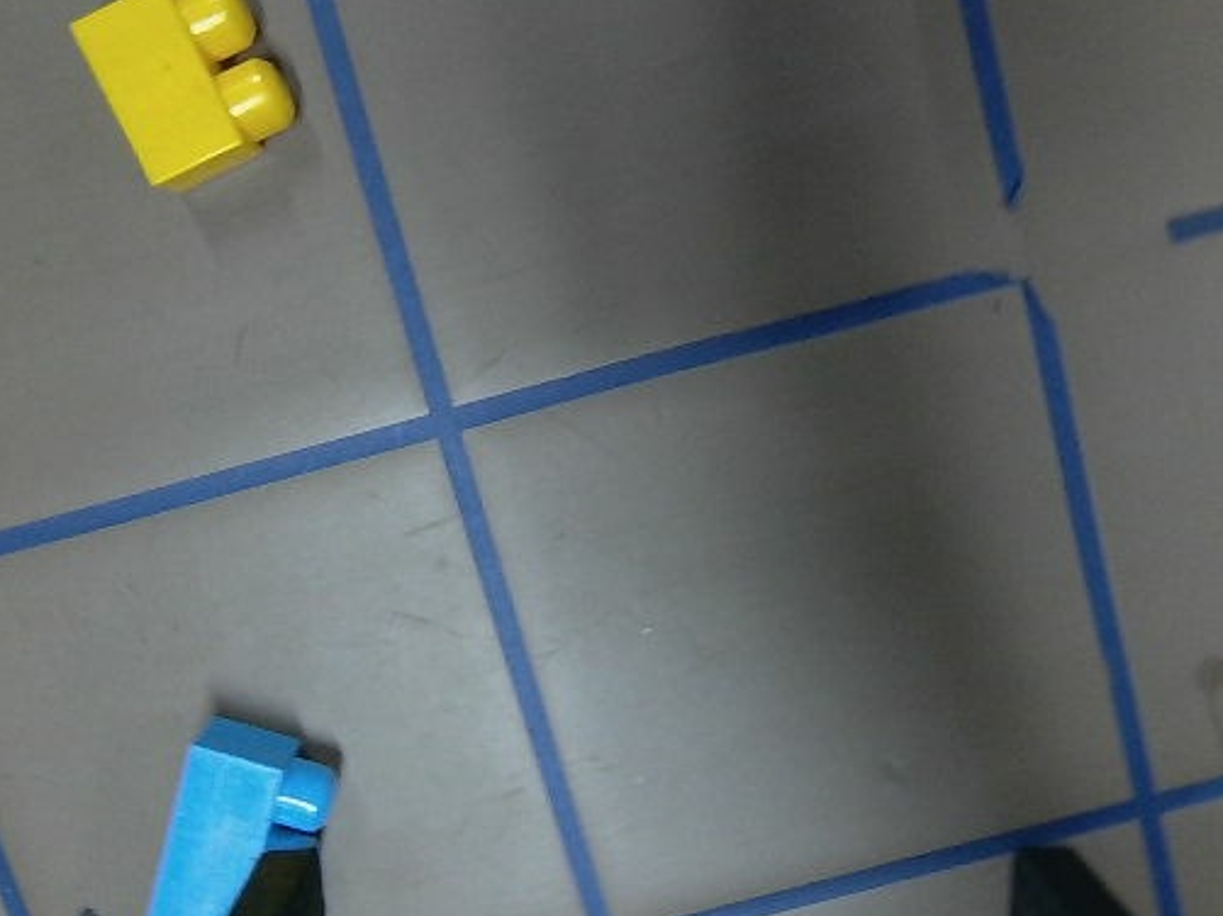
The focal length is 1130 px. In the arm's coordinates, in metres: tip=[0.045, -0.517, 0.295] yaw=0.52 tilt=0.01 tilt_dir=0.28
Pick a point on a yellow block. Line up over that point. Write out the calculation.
Yellow block: pixel (193, 115)
Spot straight below the gripper: (612, 515)
Offset right in the picture ≈ -0.148 m
Offset up in the picture ≈ 0.154 m
Picture right, in the arm's axes = (cos(yaw), sin(yaw)) = (cos(0.52), sin(0.52)) = (0.868, 0.497)
Picture up, in the arm's axes = (-sin(yaw), cos(yaw)) = (-0.497, 0.868)
Move = offset right × picture right + offset up × picture up = -0.148 × (0.868, 0.497) + 0.154 × (-0.497, 0.868) = (-0.205, 0.060) m
New position = tip + move = (0.045, -0.517) + (-0.205, 0.060) = (-0.160, -0.457) m
Length of the move = √((-0.205)² + 0.060²) = 0.214 m
Already lined up (within 0.02 m)? 0.214 ≥ 0.02, so no
